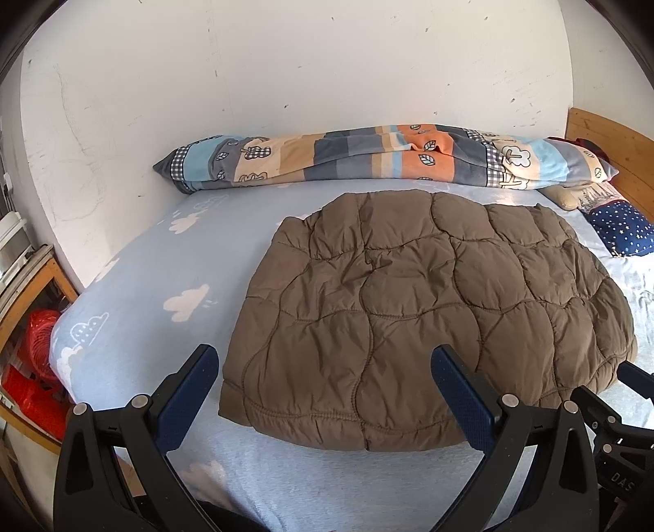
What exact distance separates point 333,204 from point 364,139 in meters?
0.57

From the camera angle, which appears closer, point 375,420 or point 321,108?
point 375,420

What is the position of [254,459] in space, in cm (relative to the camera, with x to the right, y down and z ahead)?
(-7.4, 19.7, 20.6)

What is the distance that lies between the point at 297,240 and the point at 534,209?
380 mm

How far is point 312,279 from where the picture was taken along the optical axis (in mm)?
284

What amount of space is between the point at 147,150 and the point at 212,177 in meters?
0.31

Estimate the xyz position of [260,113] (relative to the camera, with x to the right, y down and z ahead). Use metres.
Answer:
(-0.337, -0.836, 1.097)

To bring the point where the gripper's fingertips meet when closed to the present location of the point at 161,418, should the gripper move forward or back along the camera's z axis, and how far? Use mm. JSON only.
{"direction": "back", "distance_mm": 74}

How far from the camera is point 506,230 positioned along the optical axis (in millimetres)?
270

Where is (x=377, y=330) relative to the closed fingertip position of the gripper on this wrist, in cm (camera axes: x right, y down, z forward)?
(4.5, 1.5, 8.0)

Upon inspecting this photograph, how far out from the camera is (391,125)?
103.7 centimetres

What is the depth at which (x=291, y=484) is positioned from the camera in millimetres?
184

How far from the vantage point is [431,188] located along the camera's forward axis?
68.5cm

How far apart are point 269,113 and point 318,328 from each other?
4.139 ft

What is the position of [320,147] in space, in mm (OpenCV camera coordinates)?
(-13, -418, 767)

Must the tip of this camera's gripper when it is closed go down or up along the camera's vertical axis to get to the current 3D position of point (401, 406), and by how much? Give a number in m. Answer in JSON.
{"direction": "down", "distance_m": 0.066}

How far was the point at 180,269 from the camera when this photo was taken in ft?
1.62

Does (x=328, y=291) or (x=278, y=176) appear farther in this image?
(x=278, y=176)

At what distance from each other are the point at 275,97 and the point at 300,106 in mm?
143

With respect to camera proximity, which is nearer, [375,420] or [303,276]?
[375,420]

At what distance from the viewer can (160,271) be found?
49.7 centimetres

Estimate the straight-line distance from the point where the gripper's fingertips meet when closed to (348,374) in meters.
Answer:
0.08

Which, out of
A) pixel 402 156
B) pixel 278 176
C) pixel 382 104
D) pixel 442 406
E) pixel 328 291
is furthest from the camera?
pixel 382 104

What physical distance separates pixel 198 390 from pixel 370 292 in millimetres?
187

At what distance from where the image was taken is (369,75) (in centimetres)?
89.7

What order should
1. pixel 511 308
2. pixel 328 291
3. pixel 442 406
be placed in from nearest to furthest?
pixel 442 406 → pixel 511 308 → pixel 328 291

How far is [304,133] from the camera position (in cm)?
114.1
